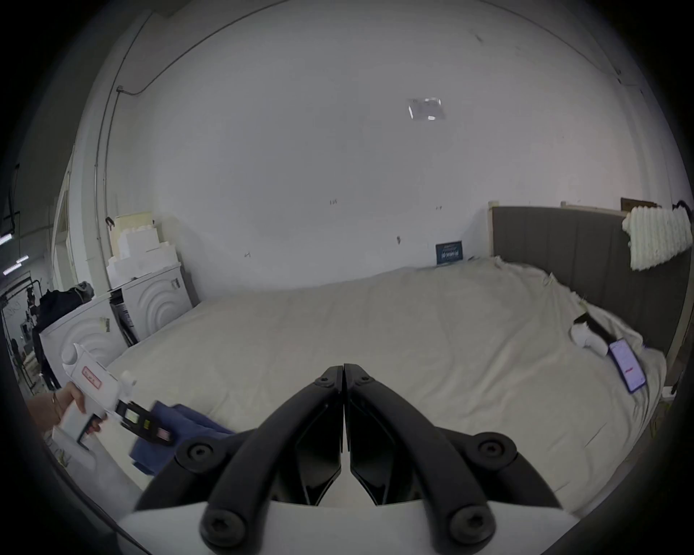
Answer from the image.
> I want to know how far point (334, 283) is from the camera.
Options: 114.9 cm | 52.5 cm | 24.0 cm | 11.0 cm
114.9 cm
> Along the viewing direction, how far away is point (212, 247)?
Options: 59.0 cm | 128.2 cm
128.2 cm
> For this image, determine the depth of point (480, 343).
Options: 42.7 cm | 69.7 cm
42.7 cm
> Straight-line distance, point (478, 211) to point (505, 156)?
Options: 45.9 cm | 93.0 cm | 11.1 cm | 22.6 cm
45.9 cm
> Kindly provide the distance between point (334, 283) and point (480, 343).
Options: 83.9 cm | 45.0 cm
83.9 cm
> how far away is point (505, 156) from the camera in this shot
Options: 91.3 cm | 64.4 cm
91.3 cm
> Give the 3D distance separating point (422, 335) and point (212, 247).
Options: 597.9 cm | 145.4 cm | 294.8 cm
145.4 cm
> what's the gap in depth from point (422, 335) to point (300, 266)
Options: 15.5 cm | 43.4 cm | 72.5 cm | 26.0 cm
72.5 cm
